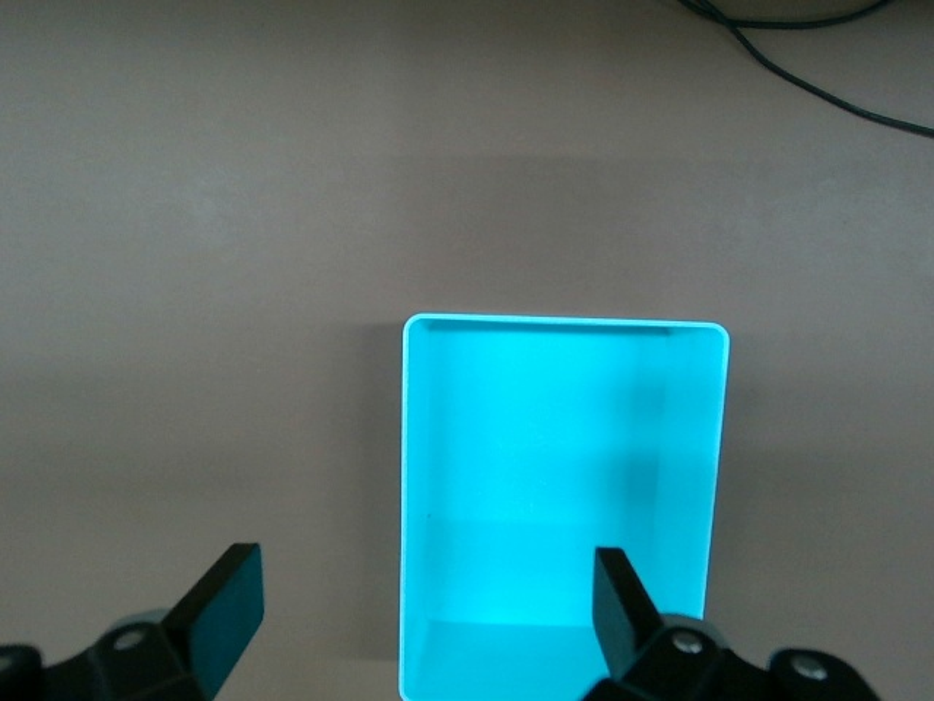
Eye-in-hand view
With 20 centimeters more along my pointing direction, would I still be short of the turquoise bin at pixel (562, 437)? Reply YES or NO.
YES
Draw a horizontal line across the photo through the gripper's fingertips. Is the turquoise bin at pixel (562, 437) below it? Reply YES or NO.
NO
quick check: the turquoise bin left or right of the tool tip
Right
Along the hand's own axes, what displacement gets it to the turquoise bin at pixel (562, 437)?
10.0 centimeters right, 6.1 centimeters down, 35.6 centimeters forward
